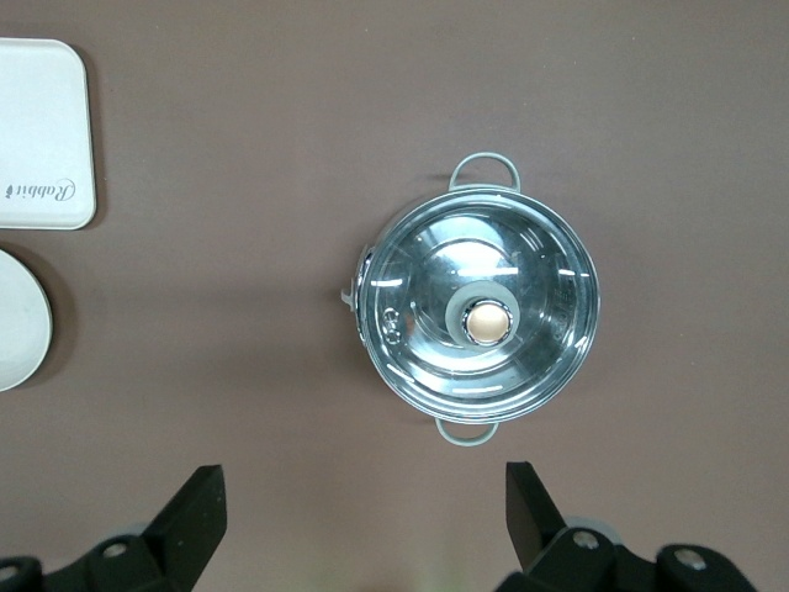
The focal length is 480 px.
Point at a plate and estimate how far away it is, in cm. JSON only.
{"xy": [26, 317], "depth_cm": 60.9}
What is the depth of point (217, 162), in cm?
58.8
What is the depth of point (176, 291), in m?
0.615
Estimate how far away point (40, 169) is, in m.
0.586
